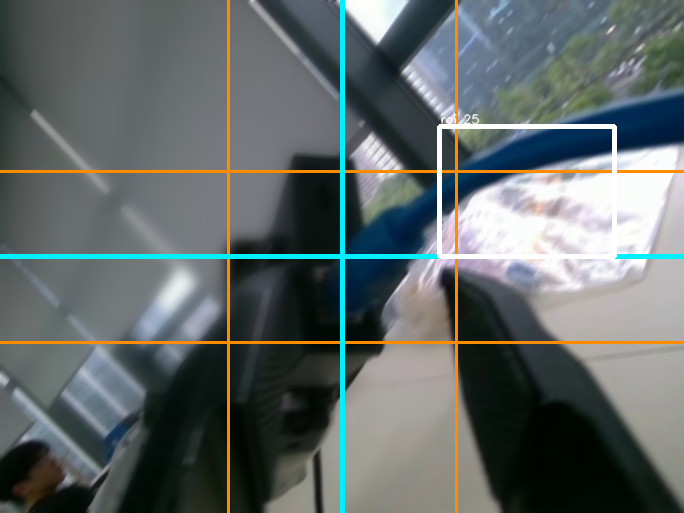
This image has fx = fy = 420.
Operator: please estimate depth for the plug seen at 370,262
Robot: roughly 8.2 cm
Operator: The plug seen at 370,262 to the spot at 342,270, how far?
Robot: roughly 1.1 cm
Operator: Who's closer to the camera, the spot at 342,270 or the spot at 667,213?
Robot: the spot at 342,270
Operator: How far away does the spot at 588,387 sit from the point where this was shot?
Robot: roughly 6.4 cm
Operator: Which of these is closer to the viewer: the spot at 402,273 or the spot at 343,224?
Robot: the spot at 402,273
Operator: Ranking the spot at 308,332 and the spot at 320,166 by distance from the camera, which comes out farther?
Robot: the spot at 320,166
